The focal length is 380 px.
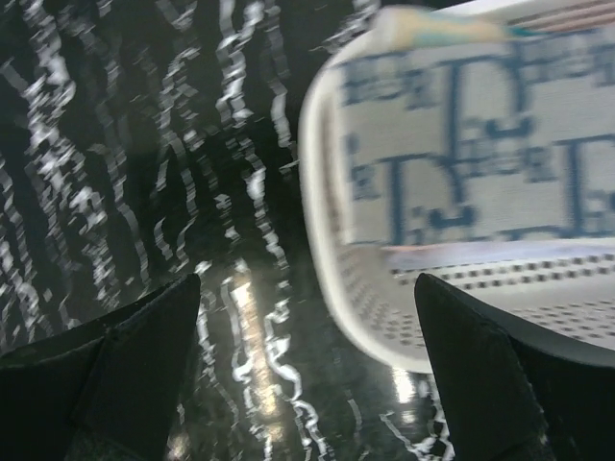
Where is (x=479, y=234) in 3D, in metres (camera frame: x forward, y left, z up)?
(0.243, -0.109, 0.000)

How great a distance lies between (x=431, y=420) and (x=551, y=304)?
147mm

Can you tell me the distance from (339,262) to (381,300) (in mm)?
72

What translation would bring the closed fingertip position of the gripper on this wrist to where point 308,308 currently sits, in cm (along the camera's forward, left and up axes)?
(20.9, 0.1, -5.1)

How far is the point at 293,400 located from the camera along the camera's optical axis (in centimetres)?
36.6

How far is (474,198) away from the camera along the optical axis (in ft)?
0.792

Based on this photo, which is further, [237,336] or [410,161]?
[237,336]

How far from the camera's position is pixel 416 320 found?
0.305 meters

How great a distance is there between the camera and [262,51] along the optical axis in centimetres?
35.4

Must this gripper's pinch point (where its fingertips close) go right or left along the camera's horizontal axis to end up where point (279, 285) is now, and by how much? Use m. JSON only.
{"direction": "left", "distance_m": 0.029}

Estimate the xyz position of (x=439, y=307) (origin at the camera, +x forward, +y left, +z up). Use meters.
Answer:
(0.122, -0.042, -0.024)

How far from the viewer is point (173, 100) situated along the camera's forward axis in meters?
0.372

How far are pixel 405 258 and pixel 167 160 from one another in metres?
0.250

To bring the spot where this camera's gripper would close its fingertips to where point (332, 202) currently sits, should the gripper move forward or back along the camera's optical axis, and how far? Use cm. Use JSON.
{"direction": "forward", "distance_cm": 11.3}

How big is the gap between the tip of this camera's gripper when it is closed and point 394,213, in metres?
0.118

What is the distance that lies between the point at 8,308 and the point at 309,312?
34.4 centimetres

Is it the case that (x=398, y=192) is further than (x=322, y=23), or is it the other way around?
(x=322, y=23)

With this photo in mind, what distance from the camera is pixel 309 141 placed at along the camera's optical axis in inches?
10.34

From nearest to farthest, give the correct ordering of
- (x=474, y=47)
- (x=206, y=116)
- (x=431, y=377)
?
(x=474, y=47), (x=431, y=377), (x=206, y=116)

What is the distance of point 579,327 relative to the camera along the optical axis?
0.291 meters

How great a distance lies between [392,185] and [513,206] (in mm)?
79

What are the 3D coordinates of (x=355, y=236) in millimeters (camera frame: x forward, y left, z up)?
(255, -30, -1)

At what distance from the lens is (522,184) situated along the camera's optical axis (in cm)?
23.9

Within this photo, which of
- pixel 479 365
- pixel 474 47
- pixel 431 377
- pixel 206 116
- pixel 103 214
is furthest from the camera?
pixel 103 214

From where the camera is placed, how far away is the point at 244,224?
1.199 ft

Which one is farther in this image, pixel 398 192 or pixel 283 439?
pixel 283 439

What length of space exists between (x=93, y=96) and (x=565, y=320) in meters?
0.486
